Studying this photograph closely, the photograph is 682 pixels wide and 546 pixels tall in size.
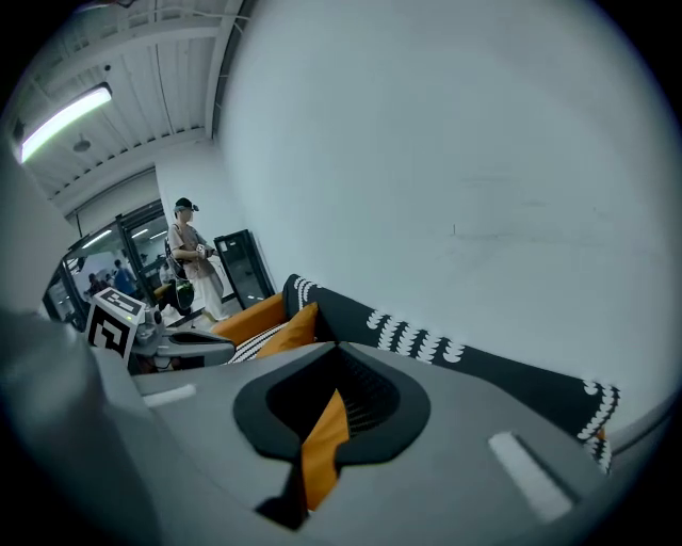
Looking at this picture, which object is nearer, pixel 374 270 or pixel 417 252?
pixel 417 252

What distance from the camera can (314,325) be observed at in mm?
725

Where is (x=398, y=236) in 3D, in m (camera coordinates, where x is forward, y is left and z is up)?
(0.406, -0.149, 0.090)

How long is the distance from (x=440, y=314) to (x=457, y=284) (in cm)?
10.5

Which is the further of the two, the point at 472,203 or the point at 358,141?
the point at 358,141

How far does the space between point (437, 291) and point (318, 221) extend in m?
0.52

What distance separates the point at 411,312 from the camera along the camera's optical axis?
0.47 m

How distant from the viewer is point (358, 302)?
66.0 cm

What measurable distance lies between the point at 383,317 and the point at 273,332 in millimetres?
807

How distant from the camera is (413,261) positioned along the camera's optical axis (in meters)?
0.40

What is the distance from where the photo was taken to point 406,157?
300mm

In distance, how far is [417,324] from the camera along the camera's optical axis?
0.46 metres

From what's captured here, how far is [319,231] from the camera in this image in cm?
69.4

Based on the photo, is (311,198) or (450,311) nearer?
(450,311)

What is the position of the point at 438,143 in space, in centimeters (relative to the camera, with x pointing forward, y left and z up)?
(23.8, -18.9, 24.8)

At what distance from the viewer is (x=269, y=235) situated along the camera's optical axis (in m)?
1.32

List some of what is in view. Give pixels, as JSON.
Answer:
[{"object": "strip light", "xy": [64, 115]}]

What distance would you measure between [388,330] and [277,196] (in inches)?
36.32
